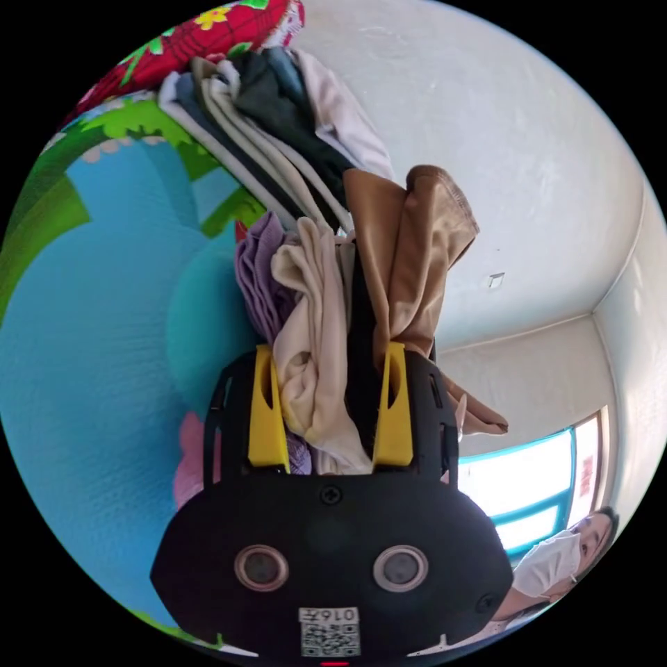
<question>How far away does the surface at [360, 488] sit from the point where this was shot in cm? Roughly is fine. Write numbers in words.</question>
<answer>five centimetres</answer>
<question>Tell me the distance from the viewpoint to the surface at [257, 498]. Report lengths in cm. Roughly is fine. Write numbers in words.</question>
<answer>four centimetres</answer>
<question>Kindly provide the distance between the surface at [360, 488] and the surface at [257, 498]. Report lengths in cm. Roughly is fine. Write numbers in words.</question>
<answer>three centimetres</answer>
